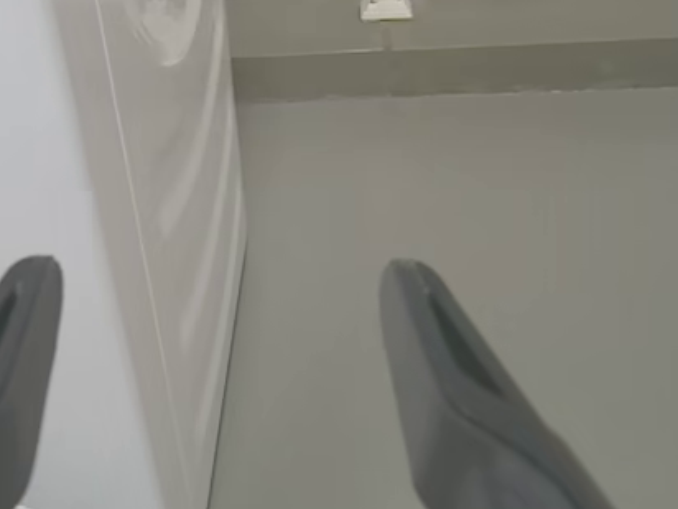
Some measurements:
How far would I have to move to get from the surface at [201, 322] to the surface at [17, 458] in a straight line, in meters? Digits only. 0.51
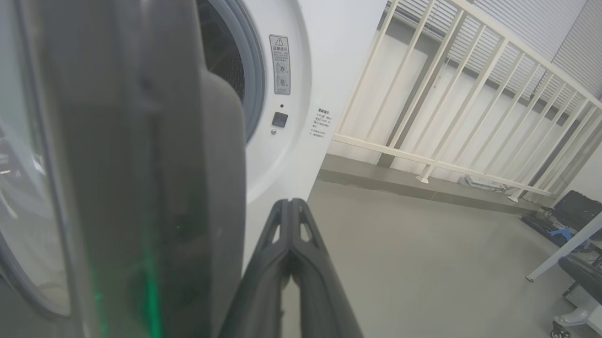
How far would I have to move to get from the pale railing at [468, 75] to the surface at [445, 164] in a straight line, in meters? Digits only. 0.57
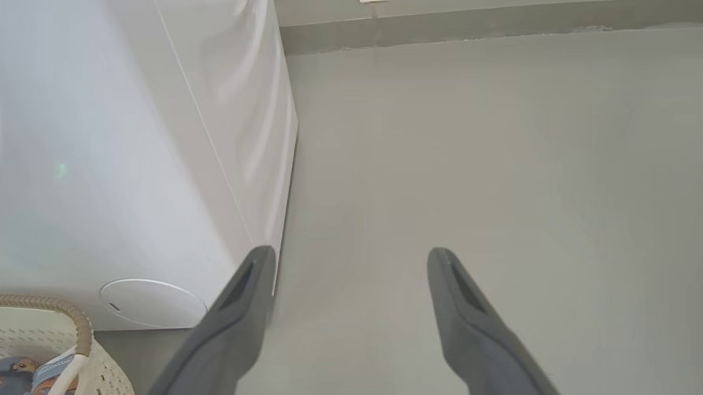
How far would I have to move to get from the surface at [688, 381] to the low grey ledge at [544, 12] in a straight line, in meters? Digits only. 0.86
